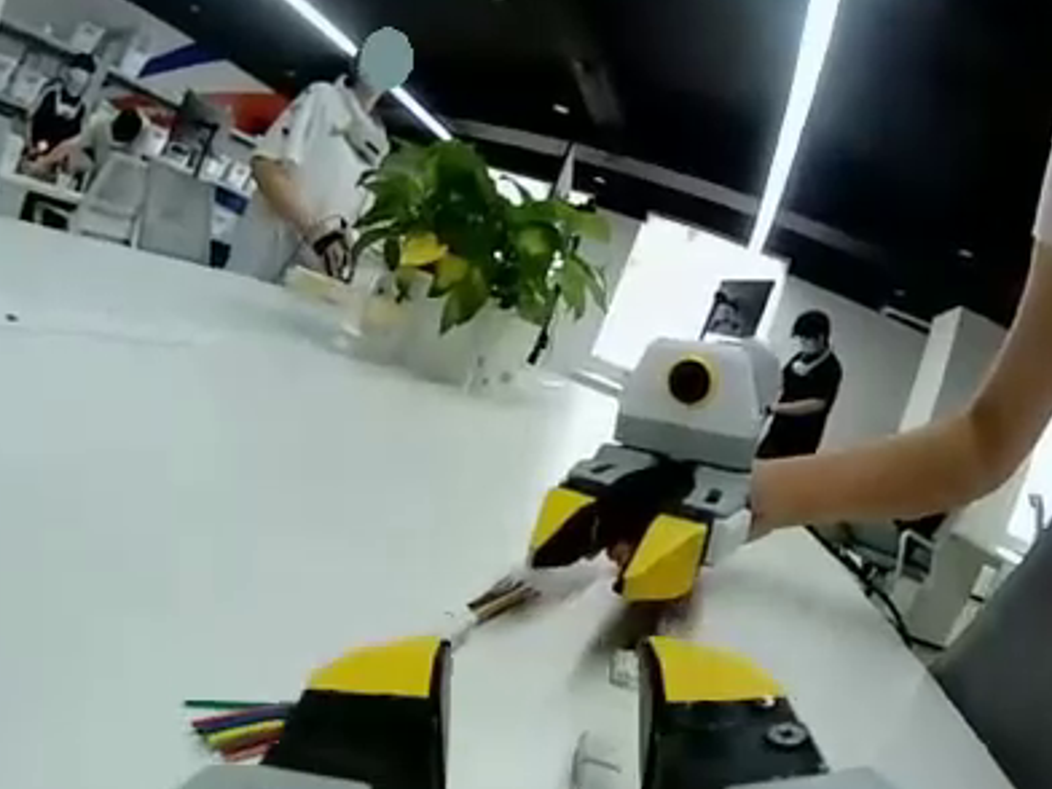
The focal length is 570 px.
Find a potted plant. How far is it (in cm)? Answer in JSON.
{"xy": [484, 264], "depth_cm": 68.9}
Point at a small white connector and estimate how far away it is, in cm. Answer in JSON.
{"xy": [597, 766], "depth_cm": 12.5}
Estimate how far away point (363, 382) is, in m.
0.544
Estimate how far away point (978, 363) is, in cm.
398.6
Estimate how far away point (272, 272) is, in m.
1.358
